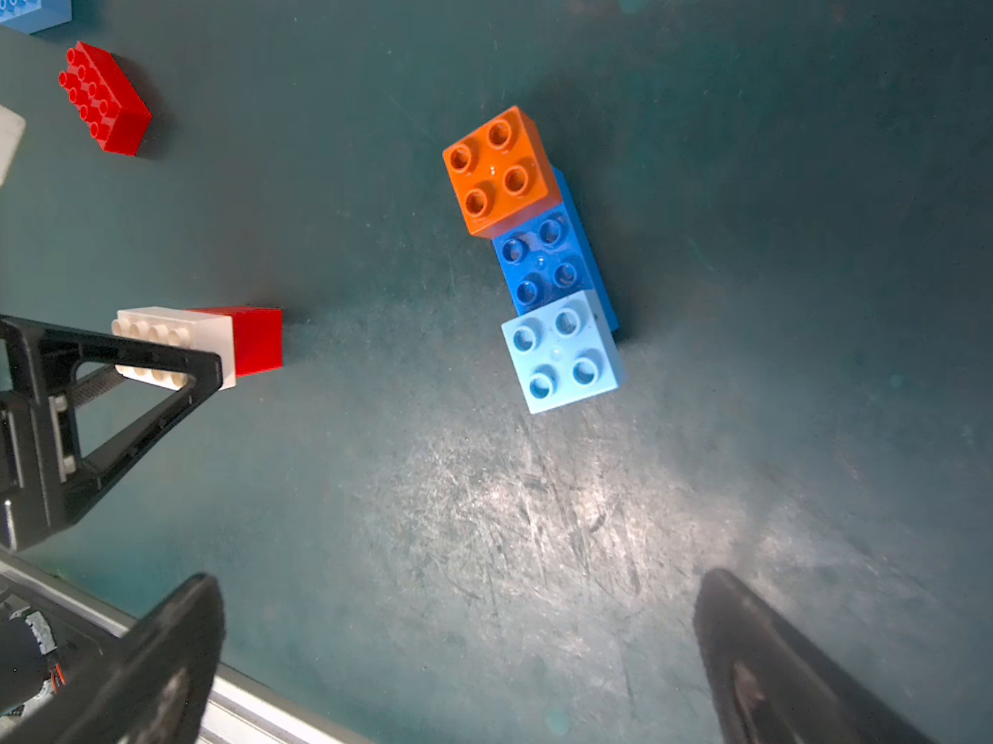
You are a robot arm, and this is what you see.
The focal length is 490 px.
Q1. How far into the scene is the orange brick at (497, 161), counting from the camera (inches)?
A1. 6.8

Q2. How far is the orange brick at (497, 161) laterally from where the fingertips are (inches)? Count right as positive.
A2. 0.7

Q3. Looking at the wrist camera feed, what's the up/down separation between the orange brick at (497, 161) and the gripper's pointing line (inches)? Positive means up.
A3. 2.4

